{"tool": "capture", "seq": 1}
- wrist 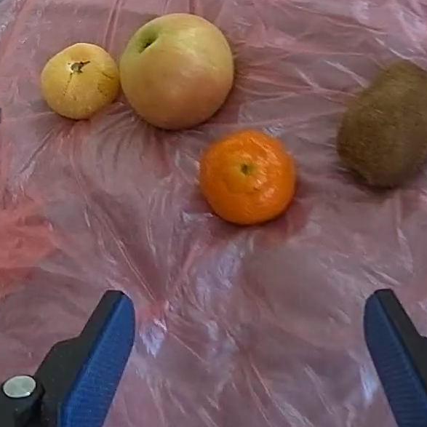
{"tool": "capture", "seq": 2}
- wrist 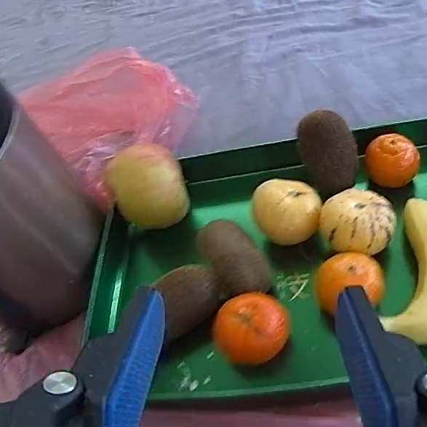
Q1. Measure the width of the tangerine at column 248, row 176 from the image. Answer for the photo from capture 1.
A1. 0.046 metres

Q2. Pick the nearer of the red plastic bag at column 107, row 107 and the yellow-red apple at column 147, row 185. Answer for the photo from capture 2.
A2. the yellow-red apple

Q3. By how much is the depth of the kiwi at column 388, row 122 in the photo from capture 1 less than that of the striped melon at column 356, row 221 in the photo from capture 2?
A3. 0.091 metres

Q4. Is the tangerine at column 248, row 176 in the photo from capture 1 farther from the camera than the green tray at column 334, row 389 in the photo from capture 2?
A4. no

